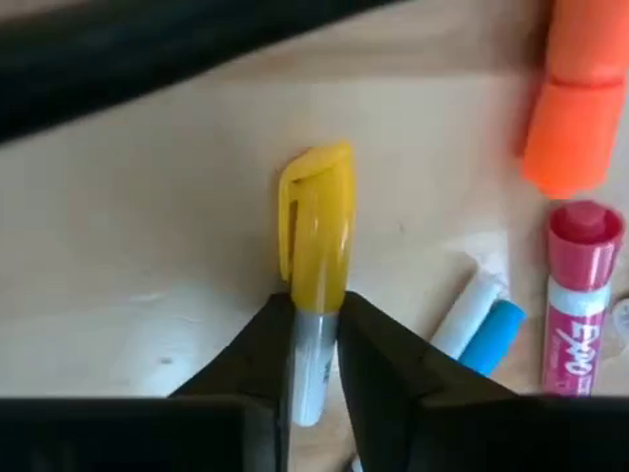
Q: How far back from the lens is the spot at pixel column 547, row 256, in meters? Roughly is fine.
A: I'd say 0.14 meters.
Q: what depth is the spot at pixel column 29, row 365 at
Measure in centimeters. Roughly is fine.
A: That's 8 centimeters.
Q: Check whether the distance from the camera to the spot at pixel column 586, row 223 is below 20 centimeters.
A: Yep
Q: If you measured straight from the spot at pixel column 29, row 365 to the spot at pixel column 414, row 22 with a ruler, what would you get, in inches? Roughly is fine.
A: 4 inches or so.
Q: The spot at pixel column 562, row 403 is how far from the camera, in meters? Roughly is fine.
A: Maybe 0.04 meters.
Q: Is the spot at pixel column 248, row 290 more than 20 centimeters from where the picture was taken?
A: Nope
